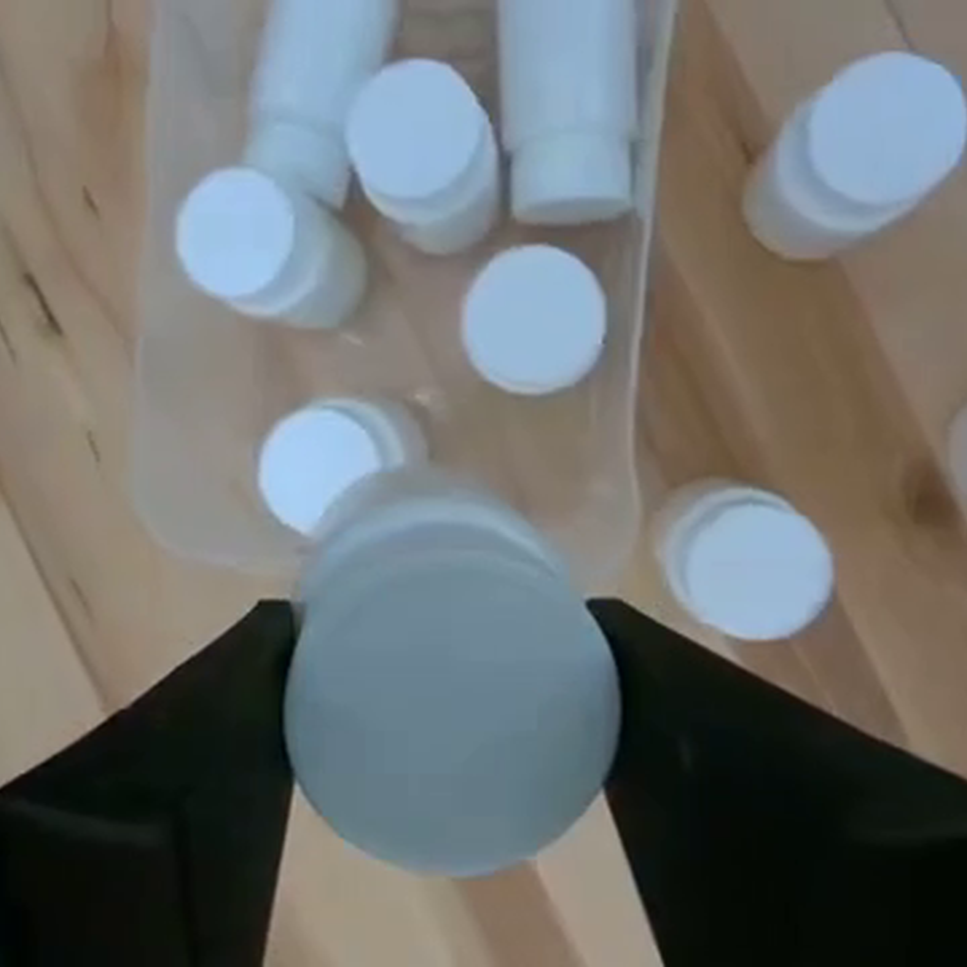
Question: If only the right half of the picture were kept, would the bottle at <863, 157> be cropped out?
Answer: No.

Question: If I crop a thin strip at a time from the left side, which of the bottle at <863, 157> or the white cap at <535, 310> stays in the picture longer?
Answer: The bottle.

